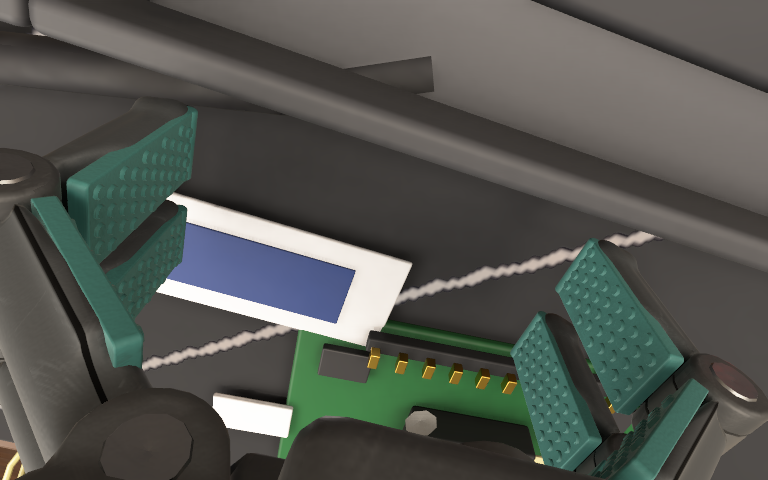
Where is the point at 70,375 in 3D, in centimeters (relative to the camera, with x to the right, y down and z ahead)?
(-3.7, 1.6, 5.4)

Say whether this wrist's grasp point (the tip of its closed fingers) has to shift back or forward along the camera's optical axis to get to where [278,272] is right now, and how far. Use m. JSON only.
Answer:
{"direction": "forward", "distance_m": 0.041}

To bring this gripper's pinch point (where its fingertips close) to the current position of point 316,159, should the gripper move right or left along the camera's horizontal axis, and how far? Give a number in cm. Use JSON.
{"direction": "left", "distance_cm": 2.2}

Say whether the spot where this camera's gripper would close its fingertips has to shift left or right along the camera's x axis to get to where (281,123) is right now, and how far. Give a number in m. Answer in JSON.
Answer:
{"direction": "left", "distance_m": 0.033}

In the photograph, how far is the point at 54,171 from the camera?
0.247 ft

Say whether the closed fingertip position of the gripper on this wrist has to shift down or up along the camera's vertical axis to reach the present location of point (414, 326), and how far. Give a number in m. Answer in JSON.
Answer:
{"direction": "down", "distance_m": 0.035}

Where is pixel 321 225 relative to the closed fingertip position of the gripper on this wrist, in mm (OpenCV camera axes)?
(-22, -8, 36)

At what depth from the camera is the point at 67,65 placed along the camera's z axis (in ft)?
0.422

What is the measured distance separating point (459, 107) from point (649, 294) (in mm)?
71

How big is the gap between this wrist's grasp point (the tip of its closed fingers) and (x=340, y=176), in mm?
38

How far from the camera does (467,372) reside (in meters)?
0.206

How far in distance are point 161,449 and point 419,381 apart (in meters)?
0.176

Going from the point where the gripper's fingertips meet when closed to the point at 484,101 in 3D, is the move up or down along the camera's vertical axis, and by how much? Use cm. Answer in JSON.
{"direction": "up", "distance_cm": 4.2}

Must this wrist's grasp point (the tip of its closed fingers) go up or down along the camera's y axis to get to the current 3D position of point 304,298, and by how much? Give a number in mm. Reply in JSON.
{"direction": "down", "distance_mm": 21}

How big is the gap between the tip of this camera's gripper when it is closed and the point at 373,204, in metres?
0.034

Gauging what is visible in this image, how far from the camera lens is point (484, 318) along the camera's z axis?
0.194m

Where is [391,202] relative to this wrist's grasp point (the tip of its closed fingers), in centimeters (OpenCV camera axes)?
(0.4, -1.6, 2.9)

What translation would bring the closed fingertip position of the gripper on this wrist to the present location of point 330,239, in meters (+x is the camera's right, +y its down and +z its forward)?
(-0.018, -0.003, 0.034)

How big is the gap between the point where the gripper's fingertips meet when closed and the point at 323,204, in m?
0.040

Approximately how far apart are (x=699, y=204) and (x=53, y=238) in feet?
0.497
